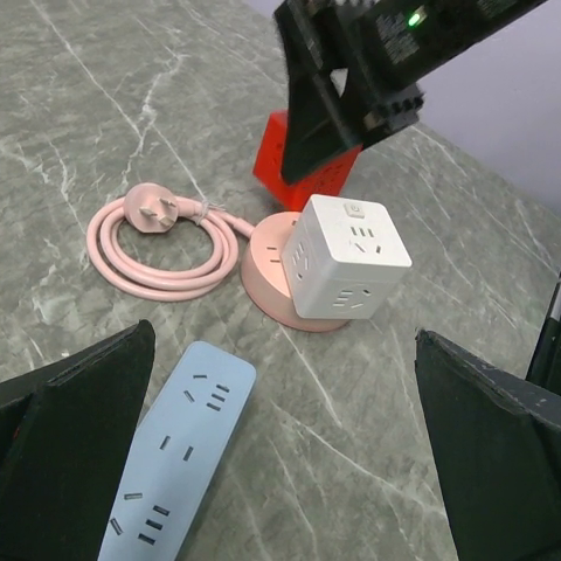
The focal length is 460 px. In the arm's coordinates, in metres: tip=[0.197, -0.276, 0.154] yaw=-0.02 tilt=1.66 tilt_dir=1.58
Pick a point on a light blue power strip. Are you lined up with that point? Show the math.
Light blue power strip: at (181, 437)
Where the gripper would land if it went straight down: (212, 471)
Offset right in the image: about -0.017 m
Offset up in the image: about 0.015 m
Image right, in the arm's axes = (cos(yaw), sin(yaw)) = (cos(-0.02), sin(-0.02)) = (1.000, -0.020)
Image up, in the arm's axes = (-sin(yaw), cos(yaw)) = (0.020, 1.000)
Move = offset right * image right + offset up * image up = -0.017 * (1.000, -0.020) + 0.015 * (0.020, 1.000) = (-0.017, 0.015) m
Target = tip + move = (0.197, -0.276) + (-0.017, 0.015) = (0.180, -0.261) m
Length of the move = sqrt((-0.017)^2 + 0.015^2) = 0.023 m
Lined up (within 0.02 m)? 0.023 >= 0.02, so no
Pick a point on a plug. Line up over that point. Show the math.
Plug: at (345, 257)
Where the gripper would land if it went straight down: (212, 471)
Offset right in the image: about 0.049 m
Offset up in the image: about 0.108 m
Image right, in the arm's axes = (cos(yaw), sin(yaw)) = (cos(-0.02), sin(-0.02)) = (1.000, -0.020)
Image up, in the arm's axes = (-sin(yaw), cos(yaw)) = (0.020, 1.000)
Move = offset right * image right + offset up * image up = 0.049 * (1.000, -0.020) + 0.108 * (0.020, 1.000) = (0.051, 0.107) m
Target = tip + move = (0.197, -0.276) + (0.051, 0.107) = (0.248, -0.169) m
Length of the move = sqrt(0.051^2 + 0.107^2) = 0.119 m
Lined up to begin with (within 0.02 m)? 0.119 >= 0.02, so no
